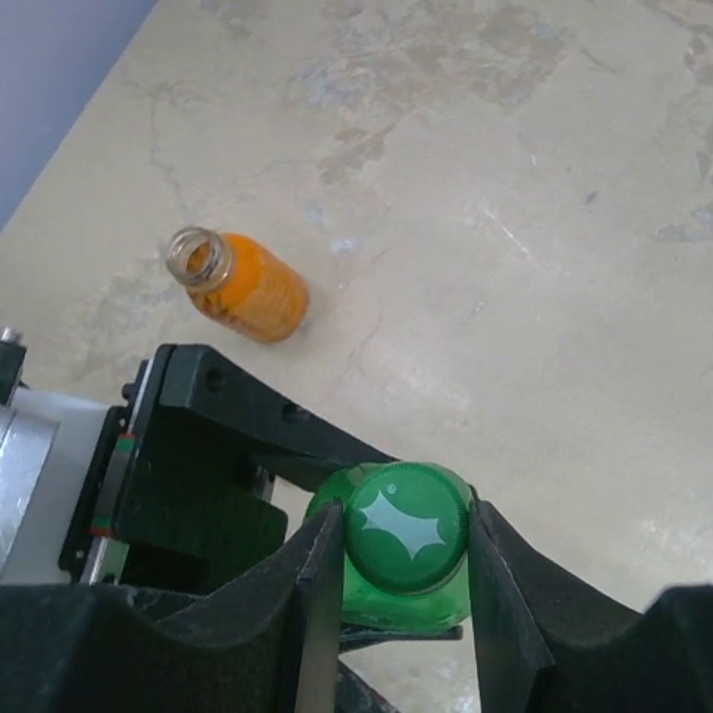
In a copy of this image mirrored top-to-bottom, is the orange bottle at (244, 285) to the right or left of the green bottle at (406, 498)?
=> Left
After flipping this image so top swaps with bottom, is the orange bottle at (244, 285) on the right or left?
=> Left
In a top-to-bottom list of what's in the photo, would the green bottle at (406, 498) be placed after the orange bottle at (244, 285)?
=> Yes
